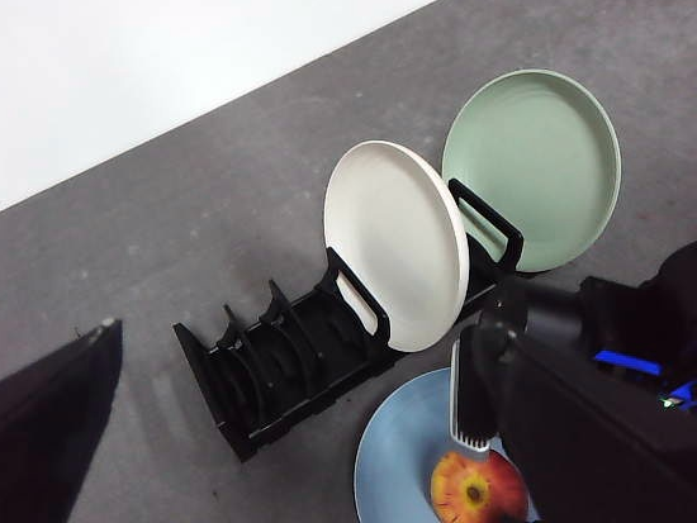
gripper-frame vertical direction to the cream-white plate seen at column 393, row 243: Down.
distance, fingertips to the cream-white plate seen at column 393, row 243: 43.5 cm.
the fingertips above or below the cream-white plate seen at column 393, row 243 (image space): Below.
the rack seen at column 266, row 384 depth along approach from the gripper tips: 34.4 cm.
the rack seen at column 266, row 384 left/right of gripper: Left.
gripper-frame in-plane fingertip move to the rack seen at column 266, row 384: 3.3 cm to the left / 26.8 cm down.
